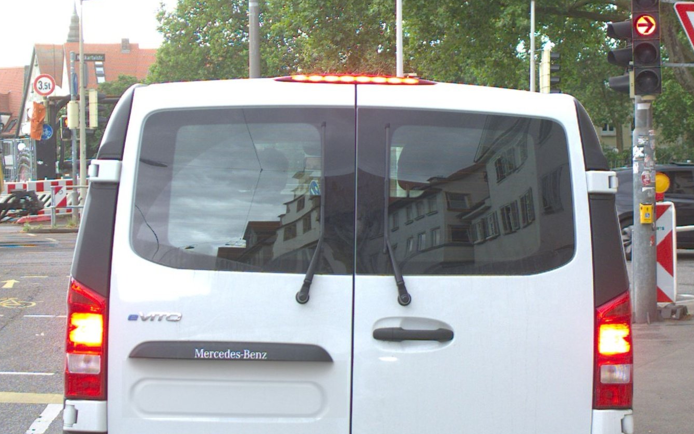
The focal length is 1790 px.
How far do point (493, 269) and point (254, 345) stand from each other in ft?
2.50

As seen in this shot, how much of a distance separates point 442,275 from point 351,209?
34 centimetres

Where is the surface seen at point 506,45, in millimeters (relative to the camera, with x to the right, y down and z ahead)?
(4432, -4739, 49634)

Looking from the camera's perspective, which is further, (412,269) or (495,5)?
(495,5)

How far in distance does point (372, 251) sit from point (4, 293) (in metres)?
15.9

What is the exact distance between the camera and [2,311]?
731 inches

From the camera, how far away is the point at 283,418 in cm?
542

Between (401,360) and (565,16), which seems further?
(565,16)

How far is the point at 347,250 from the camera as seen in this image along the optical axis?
5.42 meters

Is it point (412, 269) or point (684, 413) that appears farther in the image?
point (684, 413)

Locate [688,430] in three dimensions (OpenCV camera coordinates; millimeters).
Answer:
(2000, 1240, 10467)

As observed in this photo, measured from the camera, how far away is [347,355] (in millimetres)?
5442

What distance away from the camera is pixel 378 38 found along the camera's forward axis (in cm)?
4818

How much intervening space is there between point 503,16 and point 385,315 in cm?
4656

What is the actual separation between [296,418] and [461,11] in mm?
44501

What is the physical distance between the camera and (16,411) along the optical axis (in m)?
11.5

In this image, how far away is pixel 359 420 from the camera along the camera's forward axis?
5.46 m

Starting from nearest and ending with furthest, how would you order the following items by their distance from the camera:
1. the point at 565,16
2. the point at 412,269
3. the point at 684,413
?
the point at 412,269
the point at 684,413
the point at 565,16

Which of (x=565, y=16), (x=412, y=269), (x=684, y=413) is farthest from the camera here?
(x=565, y=16)

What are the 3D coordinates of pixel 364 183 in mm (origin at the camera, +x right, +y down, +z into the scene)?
(53, -102, 5446)

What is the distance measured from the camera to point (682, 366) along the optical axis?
46.3 feet

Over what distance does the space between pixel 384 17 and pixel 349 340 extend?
143 ft

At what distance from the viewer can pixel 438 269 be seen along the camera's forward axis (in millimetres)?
5426
